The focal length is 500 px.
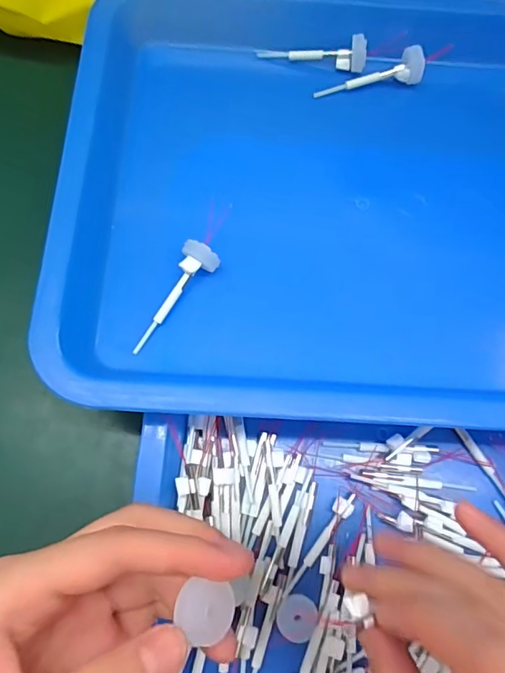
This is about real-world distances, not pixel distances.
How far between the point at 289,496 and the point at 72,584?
0.447ft

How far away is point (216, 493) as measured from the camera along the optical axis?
269mm

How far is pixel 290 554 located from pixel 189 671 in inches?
2.90

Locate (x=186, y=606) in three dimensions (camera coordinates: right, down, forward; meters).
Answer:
(-0.021, 0.085, 0.158)

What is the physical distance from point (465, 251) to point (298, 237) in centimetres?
10.3

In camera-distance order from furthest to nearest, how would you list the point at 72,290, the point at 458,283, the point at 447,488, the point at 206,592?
the point at 458,283, the point at 447,488, the point at 72,290, the point at 206,592

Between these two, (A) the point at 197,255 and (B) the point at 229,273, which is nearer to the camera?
(A) the point at 197,255

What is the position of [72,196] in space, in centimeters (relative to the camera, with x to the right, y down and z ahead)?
(-9.2, -7.2, 25.9)

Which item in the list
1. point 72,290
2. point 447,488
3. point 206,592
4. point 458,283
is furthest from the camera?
point 458,283

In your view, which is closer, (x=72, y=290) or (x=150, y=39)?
(x=72, y=290)

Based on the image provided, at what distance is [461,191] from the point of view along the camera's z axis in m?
0.315

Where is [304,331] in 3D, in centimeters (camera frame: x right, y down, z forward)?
(3.2, -0.3, 30.6)

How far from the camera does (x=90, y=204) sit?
26.8 cm

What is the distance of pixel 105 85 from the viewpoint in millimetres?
284

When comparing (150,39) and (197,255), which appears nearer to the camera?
(197,255)

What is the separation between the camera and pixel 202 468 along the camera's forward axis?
267 mm

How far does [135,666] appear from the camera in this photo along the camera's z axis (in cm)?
14.2

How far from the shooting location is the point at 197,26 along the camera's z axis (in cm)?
31.4

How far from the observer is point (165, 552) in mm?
161

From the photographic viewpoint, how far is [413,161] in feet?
1.055

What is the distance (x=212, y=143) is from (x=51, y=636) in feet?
0.868

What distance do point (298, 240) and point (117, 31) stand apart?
16.0 centimetres

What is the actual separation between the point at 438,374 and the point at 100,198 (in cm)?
21.3
